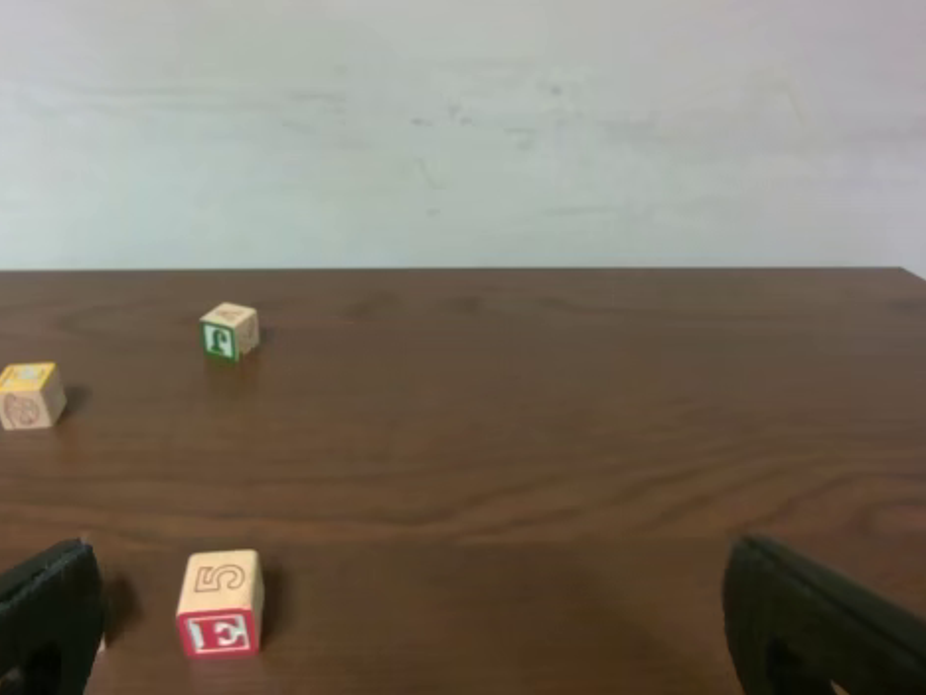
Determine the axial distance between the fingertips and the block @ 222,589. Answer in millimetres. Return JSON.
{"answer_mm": 125}

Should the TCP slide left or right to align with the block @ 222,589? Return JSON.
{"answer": "left"}

